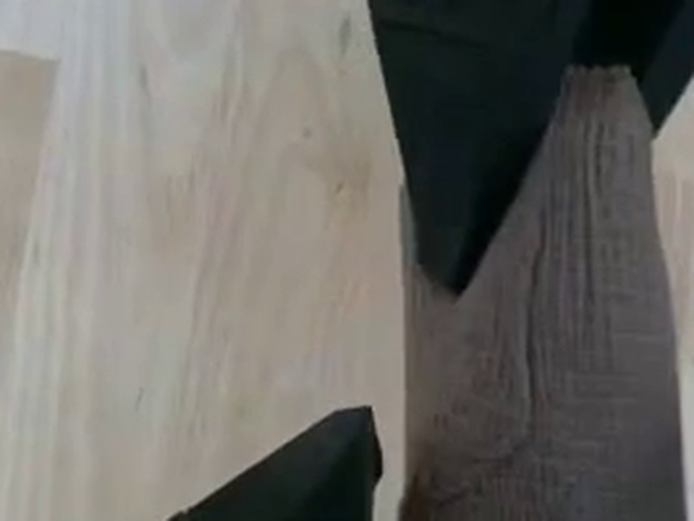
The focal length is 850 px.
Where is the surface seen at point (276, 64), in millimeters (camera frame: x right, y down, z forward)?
(-20, -61, 271)

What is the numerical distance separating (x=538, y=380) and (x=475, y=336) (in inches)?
0.45

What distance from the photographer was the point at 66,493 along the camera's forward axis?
0.787ft

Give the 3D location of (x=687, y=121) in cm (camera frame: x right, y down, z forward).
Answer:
(12.8, -5.2, 30.4)

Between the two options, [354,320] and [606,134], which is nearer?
[606,134]

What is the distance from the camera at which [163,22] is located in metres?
0.265

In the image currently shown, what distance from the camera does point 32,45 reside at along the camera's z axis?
256 millimetres

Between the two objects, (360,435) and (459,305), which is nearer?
(360,435)

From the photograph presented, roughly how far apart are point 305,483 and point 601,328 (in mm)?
47

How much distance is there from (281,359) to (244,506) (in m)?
0.181

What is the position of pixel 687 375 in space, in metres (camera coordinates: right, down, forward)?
(0.122, 0.041, 0.288)

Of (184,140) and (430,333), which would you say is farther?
(184,140)

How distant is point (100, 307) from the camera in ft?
0.817

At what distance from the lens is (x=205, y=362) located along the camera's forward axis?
0.829ft

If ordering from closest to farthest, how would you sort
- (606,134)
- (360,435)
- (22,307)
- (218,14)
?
(360,435), (606,134), (22,307), (218,14)

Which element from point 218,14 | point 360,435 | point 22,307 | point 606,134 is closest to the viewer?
point 360,435

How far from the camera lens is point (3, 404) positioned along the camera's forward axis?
24.0 centimetres

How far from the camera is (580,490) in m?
0.100

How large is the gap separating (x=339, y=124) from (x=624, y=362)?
0.180 m

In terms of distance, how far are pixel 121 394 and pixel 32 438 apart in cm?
2.5

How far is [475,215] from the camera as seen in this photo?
116 millimetres

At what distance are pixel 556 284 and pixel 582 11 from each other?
0.114 ft

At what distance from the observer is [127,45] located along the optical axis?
0.859 ft
